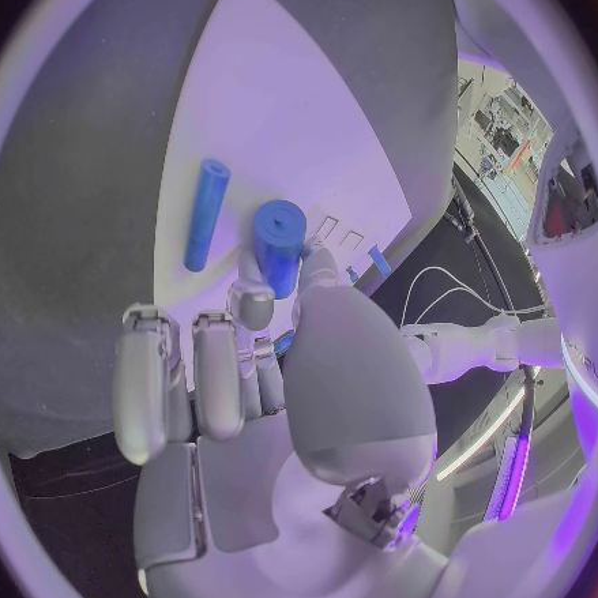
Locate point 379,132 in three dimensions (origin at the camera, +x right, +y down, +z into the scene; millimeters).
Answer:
(67, -109, 120)

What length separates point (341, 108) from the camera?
89 mm

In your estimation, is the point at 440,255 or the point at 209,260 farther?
the point at 440,255

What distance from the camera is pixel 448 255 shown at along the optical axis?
568mm

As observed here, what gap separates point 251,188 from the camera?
9.8cm

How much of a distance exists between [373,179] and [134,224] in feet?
0.63

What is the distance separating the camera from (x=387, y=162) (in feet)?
0.50

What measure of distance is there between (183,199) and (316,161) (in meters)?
0.09

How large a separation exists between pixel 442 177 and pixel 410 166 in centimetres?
18.2

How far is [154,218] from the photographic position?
7.4cm

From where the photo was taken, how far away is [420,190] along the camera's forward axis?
0.25 meters

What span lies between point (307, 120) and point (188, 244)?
85mm

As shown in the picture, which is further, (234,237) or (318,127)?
(234,237)

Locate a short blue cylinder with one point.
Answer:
(281, 244)

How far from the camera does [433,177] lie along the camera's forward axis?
0.25m

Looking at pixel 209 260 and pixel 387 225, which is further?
pixel 387 225

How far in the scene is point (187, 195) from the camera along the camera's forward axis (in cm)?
7.7

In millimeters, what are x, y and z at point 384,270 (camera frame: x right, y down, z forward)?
(133, -36, 267)

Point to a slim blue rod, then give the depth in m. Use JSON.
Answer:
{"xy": [206, 214], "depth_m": 0.075}
